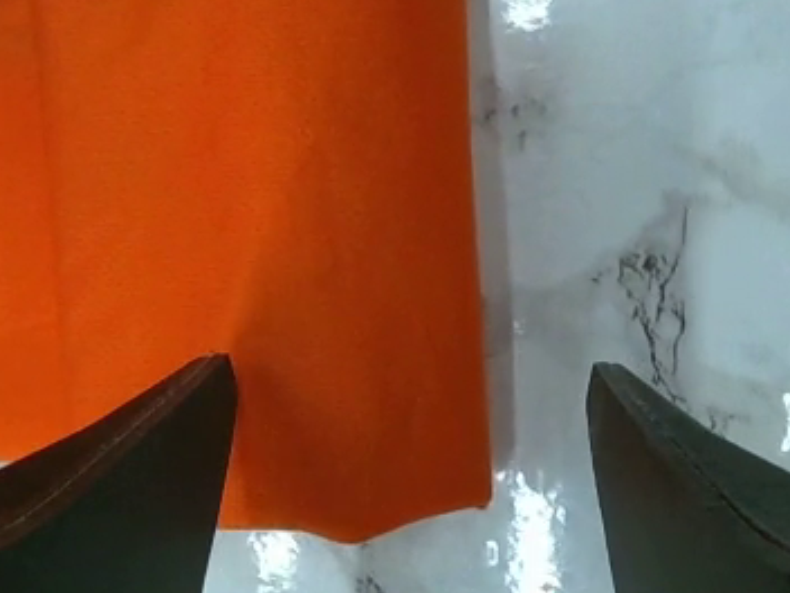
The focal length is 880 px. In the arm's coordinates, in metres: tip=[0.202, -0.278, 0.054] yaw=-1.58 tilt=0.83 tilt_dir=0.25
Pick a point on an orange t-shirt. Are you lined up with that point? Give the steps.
Orange t-shirt: at (93, 37)
Spot straight below the gripper: (436, 363)
Offset right in the picture ≈ -0.063 m
Offset up in the picture ≈ 0.061 m
Picture right, in the arm's axes = (cos(yaw), sin(yaw)) = (cos(-1.58), sin(-1.58)) = (-0.009, -1.000)
Picture up, in the arm's axes = (-sin(yaw), cos(yaw)) = (1.000, -0.009)
Move = offset right · picture right + offset up · picture up = -0.063 · (-0.009, -1.000) + 0.061 · (1.000, -0.009) = (0.062, 0.062) m
New position = tip + move = (0.202, -0.278) + (0.062, 0.062) = (0.264, -0.216) m
Distance to move = √(0.062² + 0.062²) = 0.088 m
Lined up (within 0.02 m)? 0.088 ≥ 0.02, so no
